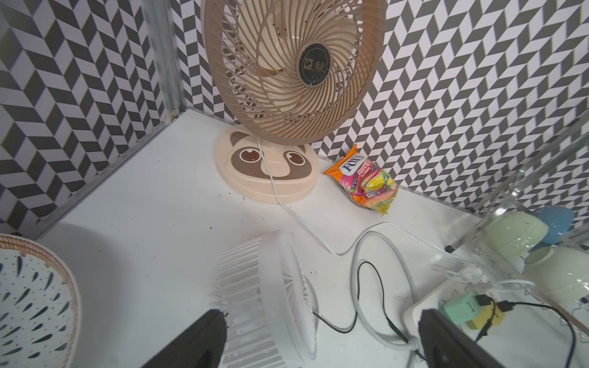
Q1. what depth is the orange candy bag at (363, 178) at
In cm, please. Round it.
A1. 49 cm

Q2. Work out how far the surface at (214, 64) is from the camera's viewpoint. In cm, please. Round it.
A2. 26 cm

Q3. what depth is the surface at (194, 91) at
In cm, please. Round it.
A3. 49 cm

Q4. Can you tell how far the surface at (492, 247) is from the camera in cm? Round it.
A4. 42 cm

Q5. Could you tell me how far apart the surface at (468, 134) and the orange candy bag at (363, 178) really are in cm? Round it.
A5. 25 cm

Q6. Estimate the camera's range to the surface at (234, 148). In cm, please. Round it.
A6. 45 cm

